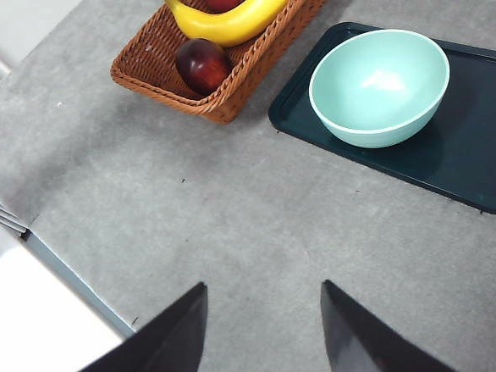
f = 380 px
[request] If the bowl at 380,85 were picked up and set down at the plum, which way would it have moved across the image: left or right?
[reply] left
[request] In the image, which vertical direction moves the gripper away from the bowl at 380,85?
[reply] down
